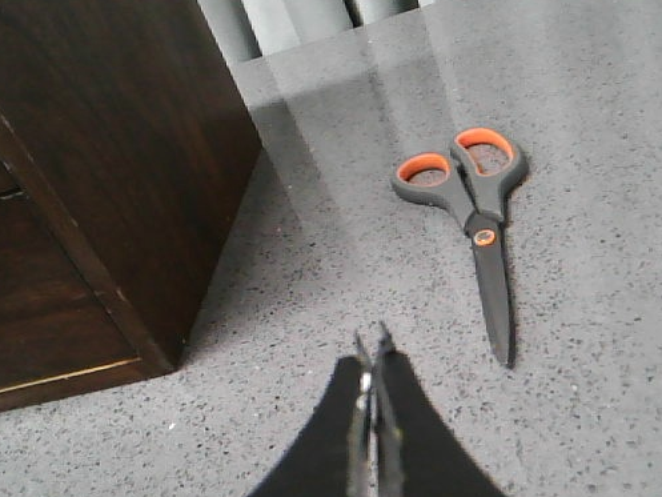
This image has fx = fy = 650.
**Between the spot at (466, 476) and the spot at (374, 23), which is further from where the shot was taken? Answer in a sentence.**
The farther one is the spot at (374, 23).

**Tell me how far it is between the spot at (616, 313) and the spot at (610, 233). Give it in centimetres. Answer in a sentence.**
That's roughly 5.5 centimetres.

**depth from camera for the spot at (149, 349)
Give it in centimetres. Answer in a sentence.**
The camera is 33.0 centimetres from the spot at (149, 349).

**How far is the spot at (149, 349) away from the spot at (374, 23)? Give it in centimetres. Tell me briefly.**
Straight line: 50.1 centimetres.

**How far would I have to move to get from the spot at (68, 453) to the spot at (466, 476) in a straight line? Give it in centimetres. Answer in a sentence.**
I get 28.8 centimetres.

